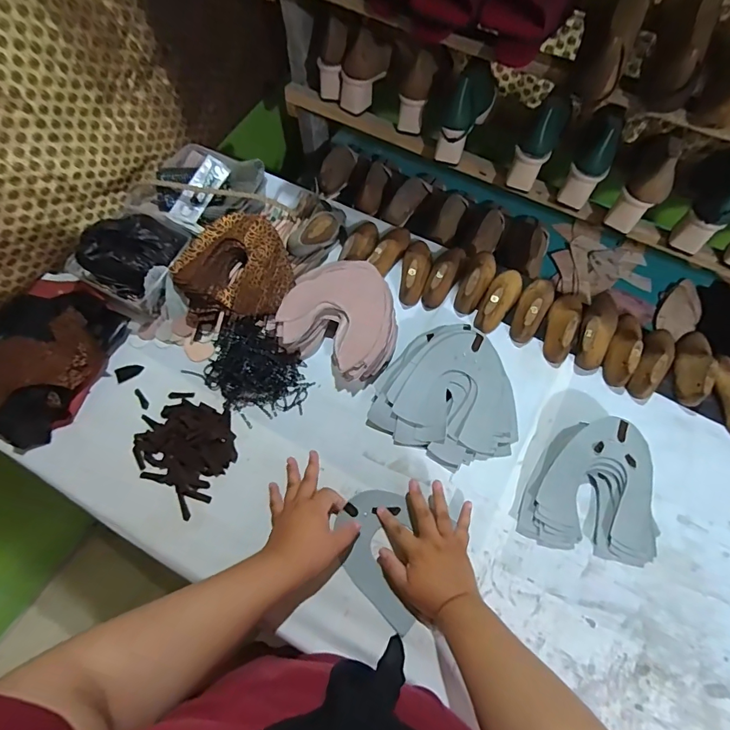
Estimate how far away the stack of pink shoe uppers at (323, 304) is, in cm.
71.9
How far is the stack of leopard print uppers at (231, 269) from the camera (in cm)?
73.1
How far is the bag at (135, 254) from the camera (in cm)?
71.9
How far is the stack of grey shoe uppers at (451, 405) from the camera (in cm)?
66.5
